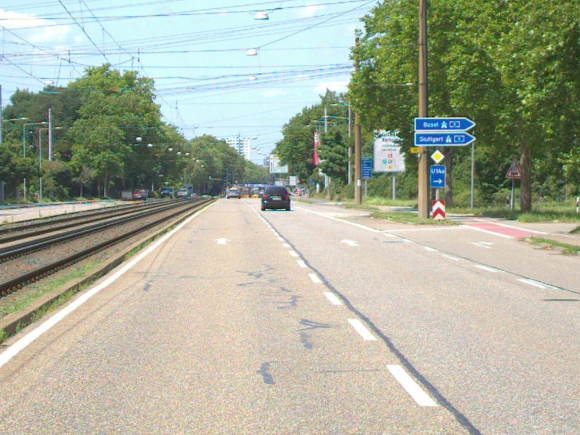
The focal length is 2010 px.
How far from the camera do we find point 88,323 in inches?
848

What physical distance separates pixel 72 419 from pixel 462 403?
9.89 ft

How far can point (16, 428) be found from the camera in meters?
12.5

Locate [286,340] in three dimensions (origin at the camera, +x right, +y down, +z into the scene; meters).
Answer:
(-0.03, 1.19, 19.65)

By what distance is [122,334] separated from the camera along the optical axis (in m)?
20.0

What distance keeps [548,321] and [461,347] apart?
3978 mm

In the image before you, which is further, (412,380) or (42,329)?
(42,329)

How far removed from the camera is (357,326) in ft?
72.1

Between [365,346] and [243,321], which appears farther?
[243,321]

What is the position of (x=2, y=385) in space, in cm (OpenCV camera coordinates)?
(-216, 125, 1506)

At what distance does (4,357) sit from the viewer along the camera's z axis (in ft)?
56.6

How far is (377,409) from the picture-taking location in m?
13.9

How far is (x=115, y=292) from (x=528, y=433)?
51.6 feet

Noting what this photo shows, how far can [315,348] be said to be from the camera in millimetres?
18911

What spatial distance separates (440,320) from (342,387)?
811cm

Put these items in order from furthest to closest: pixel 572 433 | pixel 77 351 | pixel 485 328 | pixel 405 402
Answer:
pixel 485 328, pixel 77 351, pixel 405 402, pixel 572 433

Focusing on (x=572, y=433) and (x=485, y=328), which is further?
(x=485, y=328)

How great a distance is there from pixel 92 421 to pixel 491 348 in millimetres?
7046

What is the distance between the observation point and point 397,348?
18956mm

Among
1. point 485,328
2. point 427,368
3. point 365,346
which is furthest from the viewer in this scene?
point 485,328

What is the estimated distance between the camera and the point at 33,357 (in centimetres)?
1745

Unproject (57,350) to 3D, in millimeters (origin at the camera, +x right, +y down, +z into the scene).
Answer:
(-2108, 1196, 18205)

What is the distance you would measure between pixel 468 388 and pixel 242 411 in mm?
2472
